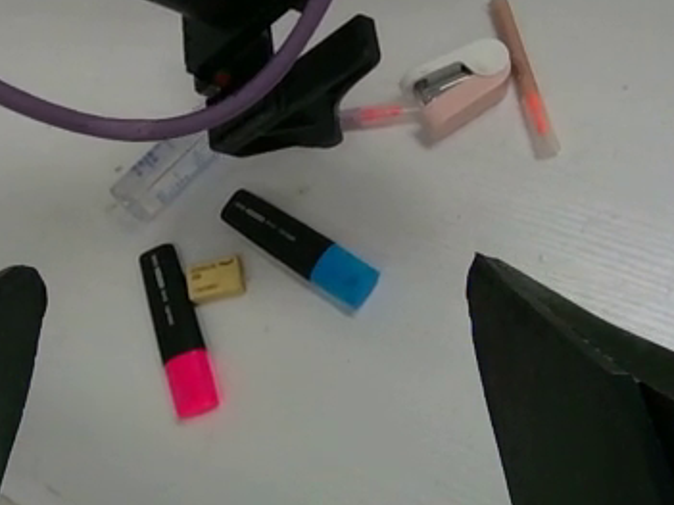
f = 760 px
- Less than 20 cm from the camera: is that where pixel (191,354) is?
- No.
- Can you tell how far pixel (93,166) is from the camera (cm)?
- About 50.2 cm.
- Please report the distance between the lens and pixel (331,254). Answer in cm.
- About 43.4 cm.
